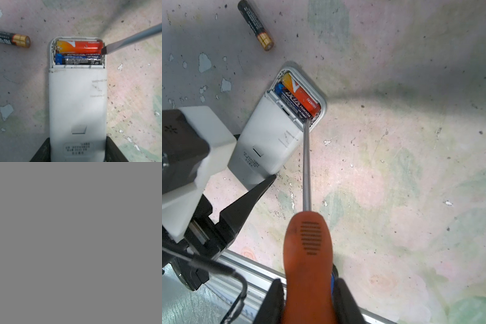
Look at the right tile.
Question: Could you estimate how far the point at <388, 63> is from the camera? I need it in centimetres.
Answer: The depth is 17.0 cm.

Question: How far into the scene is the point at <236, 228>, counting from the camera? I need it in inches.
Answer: 6.7 in, roughly.

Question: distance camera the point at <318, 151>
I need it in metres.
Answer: Depth: 0.210 m.

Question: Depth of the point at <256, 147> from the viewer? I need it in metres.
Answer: Maybe 0.215 m.

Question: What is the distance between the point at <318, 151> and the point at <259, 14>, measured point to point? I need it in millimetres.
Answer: Approximately 130 mm.

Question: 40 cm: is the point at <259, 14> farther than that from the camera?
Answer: No

